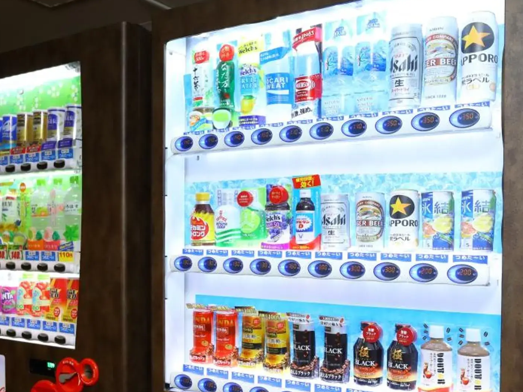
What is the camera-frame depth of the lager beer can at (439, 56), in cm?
148.4
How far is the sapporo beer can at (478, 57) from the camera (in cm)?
141.6
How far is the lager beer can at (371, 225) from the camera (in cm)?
159.5
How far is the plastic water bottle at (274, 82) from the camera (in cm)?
174.4
